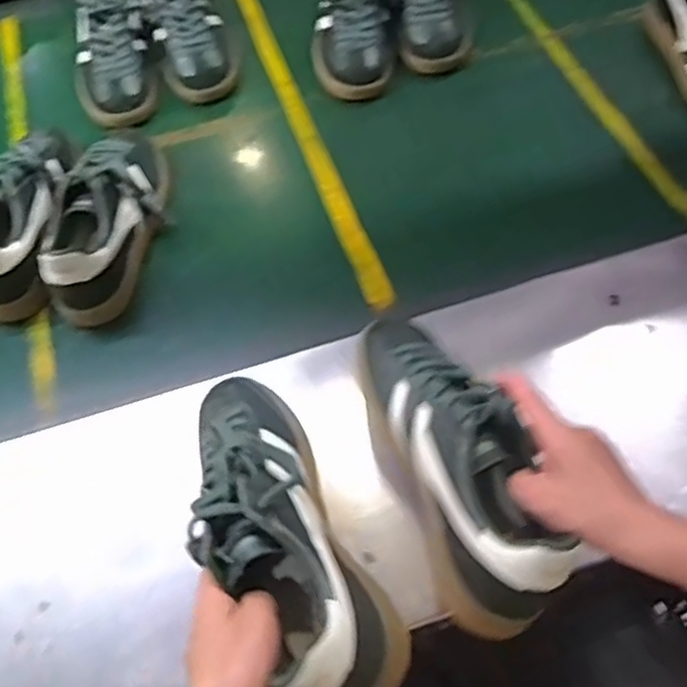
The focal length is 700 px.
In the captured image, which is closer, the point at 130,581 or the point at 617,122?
the point at 130,581

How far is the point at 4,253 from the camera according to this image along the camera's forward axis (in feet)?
2.267

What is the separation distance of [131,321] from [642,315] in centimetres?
52.4

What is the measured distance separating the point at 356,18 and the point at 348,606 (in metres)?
0.715

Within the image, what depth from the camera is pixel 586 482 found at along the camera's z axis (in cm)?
43.1

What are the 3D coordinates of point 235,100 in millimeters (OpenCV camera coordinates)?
(-145, -326, 941)

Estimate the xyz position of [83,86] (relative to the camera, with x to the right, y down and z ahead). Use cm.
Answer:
(-33.3, -32.9, 89.7)

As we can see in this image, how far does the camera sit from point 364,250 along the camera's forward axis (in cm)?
75.7

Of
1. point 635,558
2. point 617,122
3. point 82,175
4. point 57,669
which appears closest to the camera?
point 635,558

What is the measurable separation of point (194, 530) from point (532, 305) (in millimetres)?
374

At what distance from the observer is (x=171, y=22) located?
2.942 feet

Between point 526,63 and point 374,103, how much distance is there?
0.643ft

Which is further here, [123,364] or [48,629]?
[123,364]

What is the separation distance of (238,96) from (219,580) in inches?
27.35

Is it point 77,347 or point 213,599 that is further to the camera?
point 77,347

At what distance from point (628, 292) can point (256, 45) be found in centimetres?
61.1

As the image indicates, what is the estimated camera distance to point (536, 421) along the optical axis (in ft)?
1.544

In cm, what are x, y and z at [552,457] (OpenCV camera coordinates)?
(13.4, 7.3, 44.8)

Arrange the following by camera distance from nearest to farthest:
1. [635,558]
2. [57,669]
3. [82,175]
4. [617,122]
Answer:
[635,558] < [57,669] < [82,175] < [617,122]

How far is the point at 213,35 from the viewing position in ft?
3.027

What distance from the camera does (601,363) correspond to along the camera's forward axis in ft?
2.107

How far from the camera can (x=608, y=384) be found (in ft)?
2.083

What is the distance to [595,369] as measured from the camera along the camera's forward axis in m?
0.642
